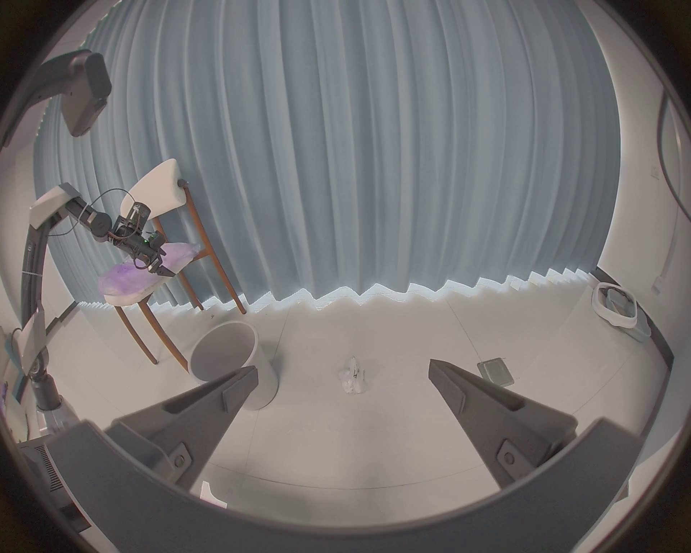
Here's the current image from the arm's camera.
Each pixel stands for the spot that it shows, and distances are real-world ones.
the spot at (380, 250)–the spot at (246, 437) distance	88.1 centimeters
the spot at (380, 250) distance from viewpoint	83.1 centimeters
estimated depth of the spot at (389, 250)	82.7 centimeters
measured depth of the spot at (413, 332)	73.6 centimeters
depth of the spot at (246, 437)	42.6 centimeters
the spot at (384, 368) observed depth	61.8 centimeters
